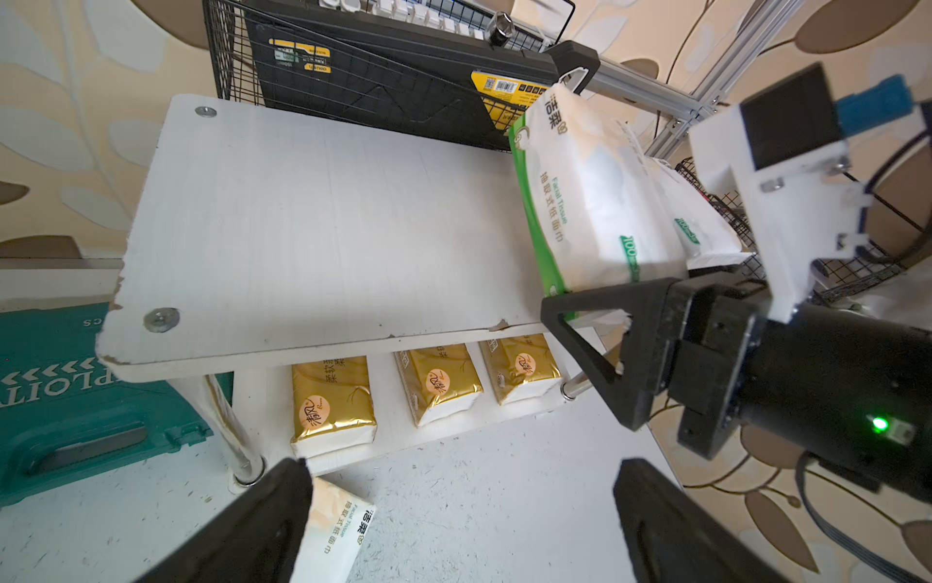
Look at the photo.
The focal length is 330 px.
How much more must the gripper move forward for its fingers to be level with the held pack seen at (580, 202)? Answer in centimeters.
13
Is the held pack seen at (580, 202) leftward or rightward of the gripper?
right
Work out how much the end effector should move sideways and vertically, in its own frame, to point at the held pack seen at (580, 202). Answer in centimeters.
right: 7, up: 5
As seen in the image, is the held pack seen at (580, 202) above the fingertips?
yes
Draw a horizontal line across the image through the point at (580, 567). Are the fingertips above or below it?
above
